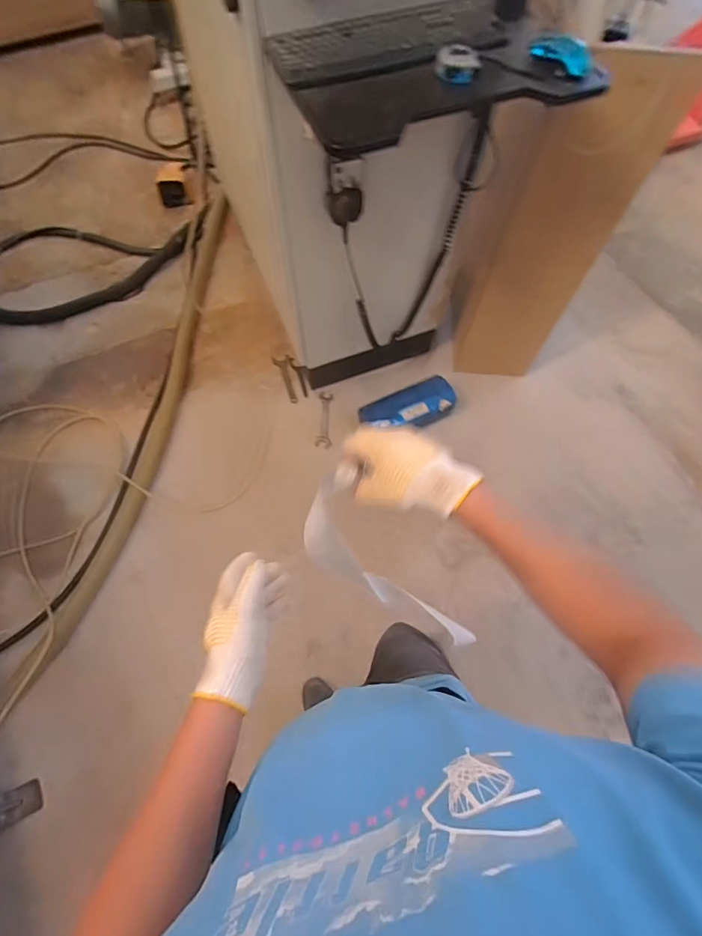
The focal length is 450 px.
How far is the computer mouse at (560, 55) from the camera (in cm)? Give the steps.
Edge pixels: (535, 39), (592, 68)
True span parallel to the image plane: about 11.5 cm
Apparent span = sqrt((592 - 535)^2 + (68 - 39)^2) = 64 px
Depth = focal length * true span / apparent span = 450 * 11.5 / 64 = 80.9 cm
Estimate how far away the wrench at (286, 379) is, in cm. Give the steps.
Edge pixels: (284, 356), (292, 403)
True span parallel to the image plane: about 20.6 cm
Apparent span = sqrt((292 - 284)^2 + (403 - 356)^2) = 48 px
Depth = focal length * true span / apparent span = 450 * 20.6 / 48 = 193.1 cm
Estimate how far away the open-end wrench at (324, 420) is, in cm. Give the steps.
Edge pixels: (325, 391), (323, 448)
True span parallel to the image plane: about 22.9 cm
Apparent span = sqrt((325 - 323)^2 + (448 - 391)^2) = 57 px
Depth = focal length * true span / apparent span = 450 * 22.9 / 57 = 180.8 cm
